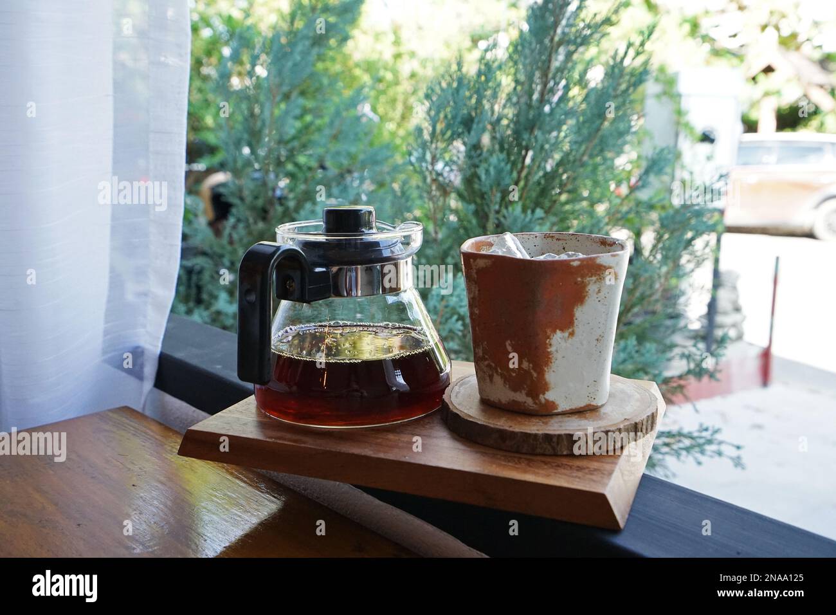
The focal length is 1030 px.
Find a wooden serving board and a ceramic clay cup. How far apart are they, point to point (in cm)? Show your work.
Wooden serving board: at (433, 462), depth ≈ 55.8 cm
Ceramic clay cup: at (545, 321), depth ≈ 55.9 cm
Offset across the image ≈ 9.8 cm
Depth offset = 55.9 - 55.8 = 0.1 cm
Straight-line distance = sqrt(offset across the image^2 + depth offset^2) = sqrt(9.8^2 + 0.1^2) = 9.8 cm
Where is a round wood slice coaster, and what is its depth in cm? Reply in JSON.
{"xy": [546, 428], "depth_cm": 56.3}
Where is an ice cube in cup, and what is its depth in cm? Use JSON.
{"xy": [557, 256], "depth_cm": 62.3}
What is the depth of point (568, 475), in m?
0.536
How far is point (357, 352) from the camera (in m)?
0.609
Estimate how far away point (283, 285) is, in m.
0.596
